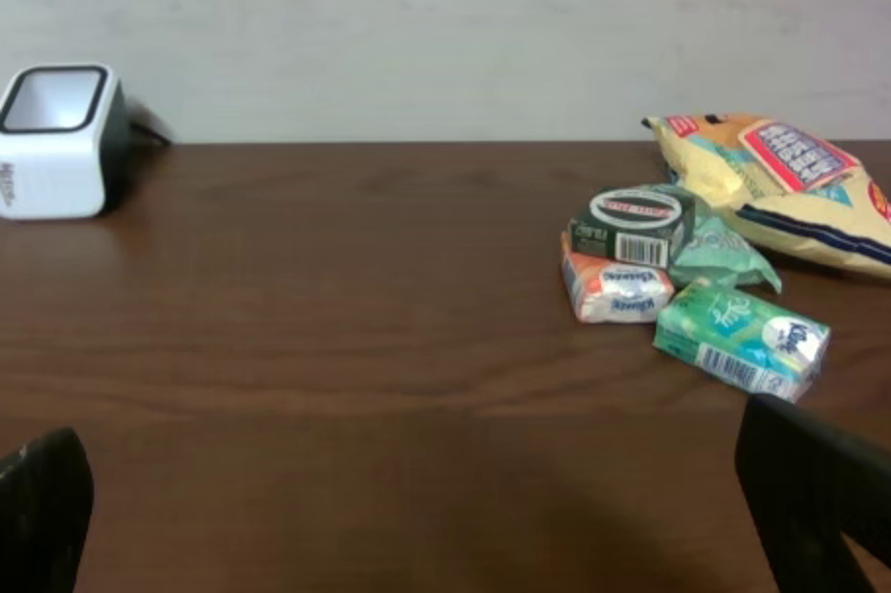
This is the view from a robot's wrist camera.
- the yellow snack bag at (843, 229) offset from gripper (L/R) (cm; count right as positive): 27.1
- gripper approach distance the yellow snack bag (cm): 28.2
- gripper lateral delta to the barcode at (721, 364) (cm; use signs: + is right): 17.1
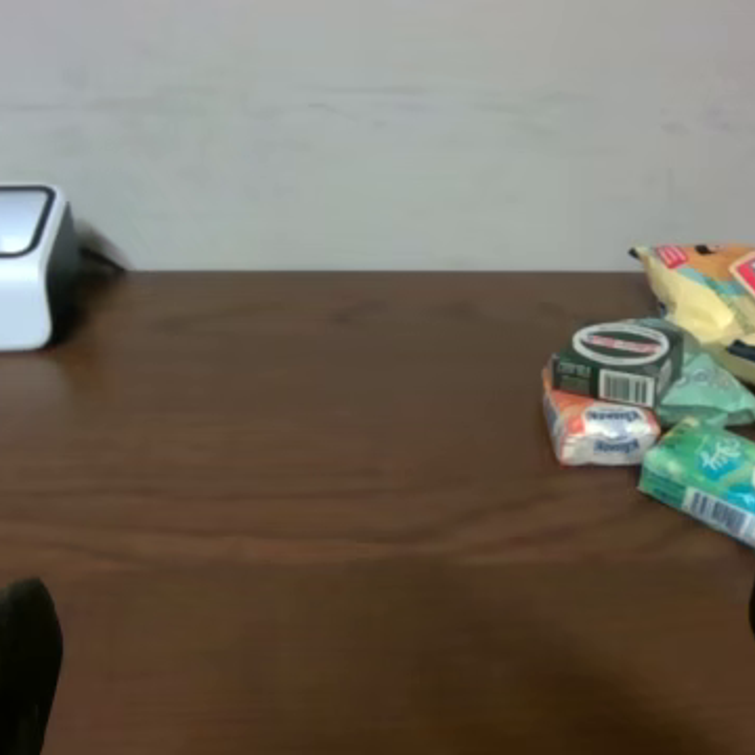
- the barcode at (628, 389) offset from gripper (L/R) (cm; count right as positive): 13.6
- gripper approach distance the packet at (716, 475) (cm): 21.5
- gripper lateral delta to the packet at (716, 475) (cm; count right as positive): 16.3
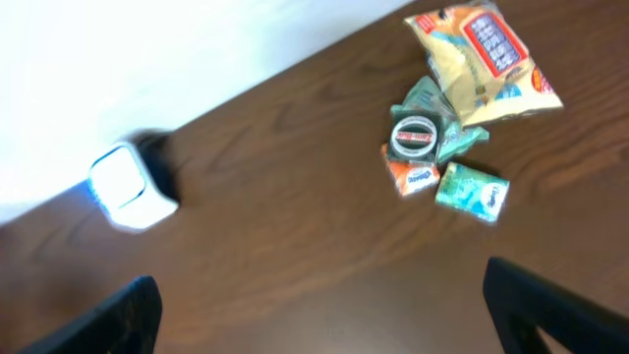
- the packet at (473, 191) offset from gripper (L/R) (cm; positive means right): 19.6
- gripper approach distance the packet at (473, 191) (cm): 27.4
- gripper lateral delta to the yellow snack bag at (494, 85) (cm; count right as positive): 22.4
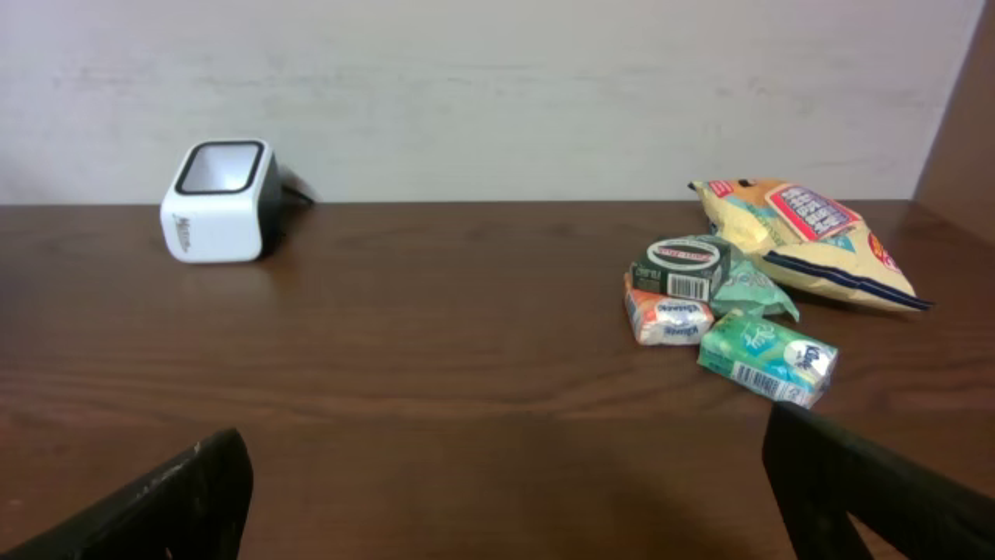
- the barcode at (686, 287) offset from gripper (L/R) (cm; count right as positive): 14.6
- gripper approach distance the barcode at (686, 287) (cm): 27.6
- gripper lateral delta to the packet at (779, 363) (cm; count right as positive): 18.4
